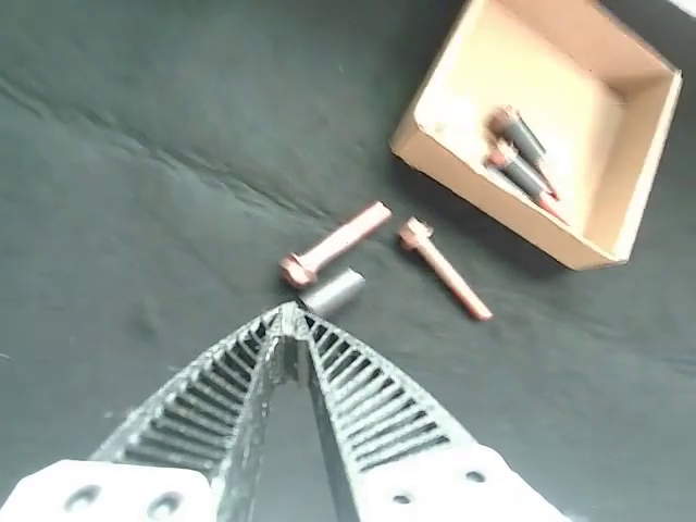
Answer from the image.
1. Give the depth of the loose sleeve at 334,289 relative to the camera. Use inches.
10.3 inches
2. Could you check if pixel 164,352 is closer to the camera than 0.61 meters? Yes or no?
yes
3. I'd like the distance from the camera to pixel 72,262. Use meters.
0.244 meters
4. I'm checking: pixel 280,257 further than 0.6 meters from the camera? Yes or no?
no
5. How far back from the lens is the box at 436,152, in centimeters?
27.0 centimeters
